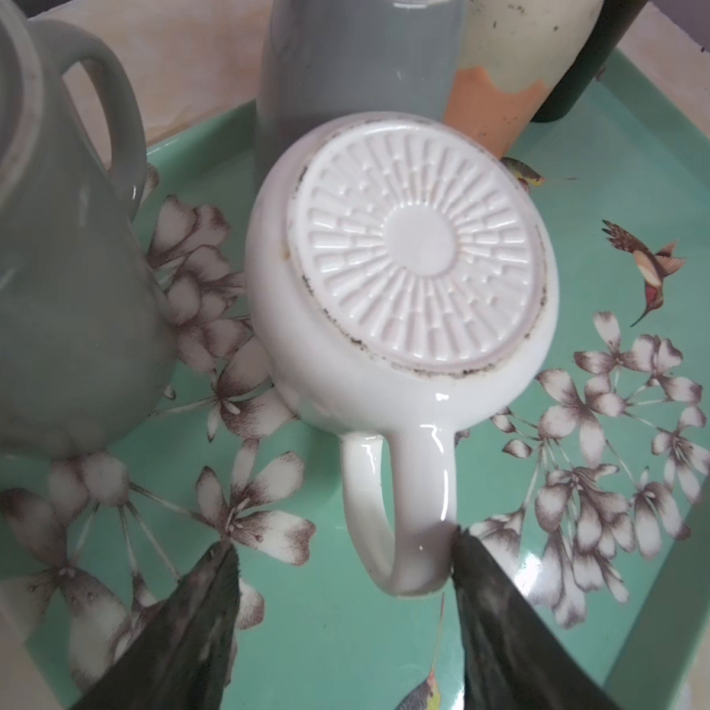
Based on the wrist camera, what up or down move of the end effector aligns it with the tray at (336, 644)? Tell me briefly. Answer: You need 76 mm down.
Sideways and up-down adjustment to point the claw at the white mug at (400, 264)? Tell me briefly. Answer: Jog 16 mm right and 57 mm up.
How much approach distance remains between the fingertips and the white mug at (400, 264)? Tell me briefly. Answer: 41 mm forward.
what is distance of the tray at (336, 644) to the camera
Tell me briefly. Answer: It's about 150 mm away.
